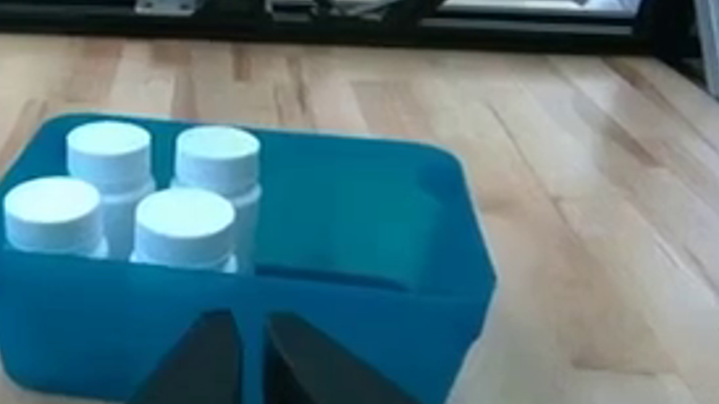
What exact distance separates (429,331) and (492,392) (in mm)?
77

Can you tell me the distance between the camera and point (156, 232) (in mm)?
302

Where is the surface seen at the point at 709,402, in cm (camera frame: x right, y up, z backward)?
(14.3, -8.4, -39.4)

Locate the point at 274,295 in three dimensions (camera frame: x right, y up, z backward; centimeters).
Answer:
(-3.1, -3.3, -29.9)

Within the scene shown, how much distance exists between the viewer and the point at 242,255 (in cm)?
35.8

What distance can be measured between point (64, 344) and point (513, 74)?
21.11 inches

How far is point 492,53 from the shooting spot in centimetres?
81.2

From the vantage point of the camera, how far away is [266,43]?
2.522 ft

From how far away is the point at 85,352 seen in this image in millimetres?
313

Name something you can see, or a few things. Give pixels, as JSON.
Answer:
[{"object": "teal-blue basket", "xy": [381, 287]}]

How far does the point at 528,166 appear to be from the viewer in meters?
0.59

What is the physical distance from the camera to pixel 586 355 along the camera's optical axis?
407mm

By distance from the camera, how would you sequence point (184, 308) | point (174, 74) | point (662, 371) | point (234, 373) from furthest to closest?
point (174, 74), point (662, 371), point (184, 308), point (234, 373)

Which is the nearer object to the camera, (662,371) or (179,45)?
(662,371)

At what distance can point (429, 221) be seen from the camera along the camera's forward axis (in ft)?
1.35

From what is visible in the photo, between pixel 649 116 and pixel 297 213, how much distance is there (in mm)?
386

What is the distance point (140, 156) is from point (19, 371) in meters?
0.10
